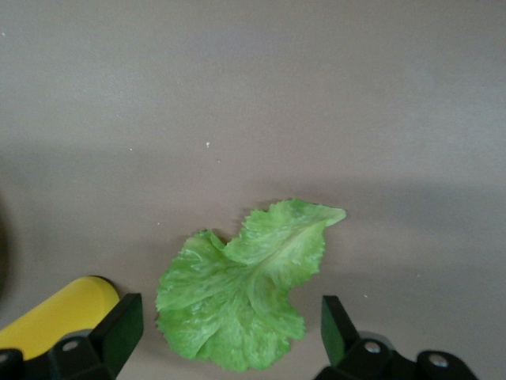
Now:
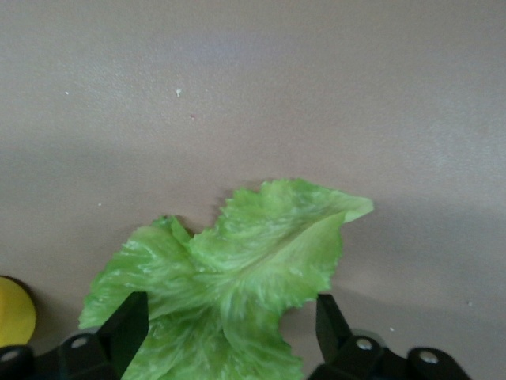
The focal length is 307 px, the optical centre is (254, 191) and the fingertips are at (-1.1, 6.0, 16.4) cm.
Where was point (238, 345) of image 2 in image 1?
[261, 312]
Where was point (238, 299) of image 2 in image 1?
[259, 282]
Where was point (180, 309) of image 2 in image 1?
[220, 292]
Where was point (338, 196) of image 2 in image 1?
[322, 209]
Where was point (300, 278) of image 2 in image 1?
[299, 266]
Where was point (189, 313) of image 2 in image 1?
[225, 294]
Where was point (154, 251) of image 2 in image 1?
[201, 256]
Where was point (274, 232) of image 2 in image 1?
[280, 236]
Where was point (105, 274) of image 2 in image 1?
[169, 272]
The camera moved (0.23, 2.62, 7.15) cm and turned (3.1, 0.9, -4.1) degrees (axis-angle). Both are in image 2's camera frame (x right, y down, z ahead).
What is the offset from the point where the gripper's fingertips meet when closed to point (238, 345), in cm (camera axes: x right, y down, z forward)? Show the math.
Match in image 1: (261, 312)
Lens distortion: small, but there's too little parallax to triangulate reliably
Depth: about 14.6 cm
Right of the camera = (x - centre x) * depth / focal length = (238 - 254) * 14.6 / 307 = -0.8 cm
Down from the camera = (y - centre y) * depth / focal length = (345 - 191) * 14.6 / 307 = 7.3 cm
Offset = (right, down, depth) - fingertips = (-0.8, 7.3, 14.6) - (-1.1, 6.0, 16.4) = (0.3, 1.3, -1.8) cm
Is that point where the fingertips would close? maybe
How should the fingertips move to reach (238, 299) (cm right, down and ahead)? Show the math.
Match in image 1: (259, 282)
Lens distortion: small
Corrected for the turn = (259, 282) rotated by (-3.1, -0.9, 4.1) degrees = (247, 300)
Parallax in x = 247 - 238 = 9 px, too small to triangulate
Depth: about 15.1 cm
Right of the camera = (x - centre x) * depth / focal length = (238 - 254) * 15.1 / 307 = -0.8 cm
Down from the camera = (y - centre y) * depth / focal length = (299 - 191) * 15.1 / 307 = 5.3 cm
Offset = (right, down, depth) - fingertips = (-0.8, 5.3, 15.1) - (-1.1, 6.0, 16.4) = (0.3, -0.7, -1.3) cm
Is that point where the fingertips would close? yes
